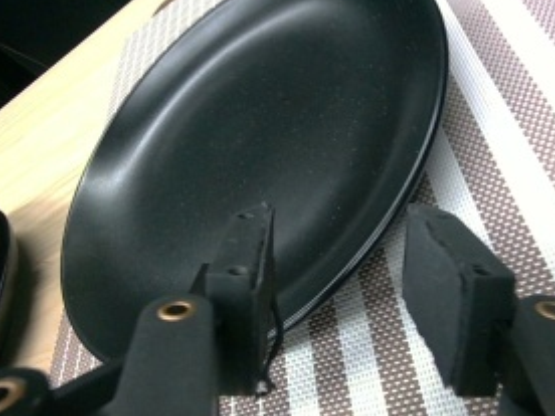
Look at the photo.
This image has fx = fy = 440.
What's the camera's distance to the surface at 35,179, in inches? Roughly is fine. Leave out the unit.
15
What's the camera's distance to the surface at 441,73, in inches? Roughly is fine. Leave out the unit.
5
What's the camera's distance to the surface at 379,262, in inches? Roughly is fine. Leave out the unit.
6
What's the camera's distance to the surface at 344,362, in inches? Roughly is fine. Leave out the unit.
6
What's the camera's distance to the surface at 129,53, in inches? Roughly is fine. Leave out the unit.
15
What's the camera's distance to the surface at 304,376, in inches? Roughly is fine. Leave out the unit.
6
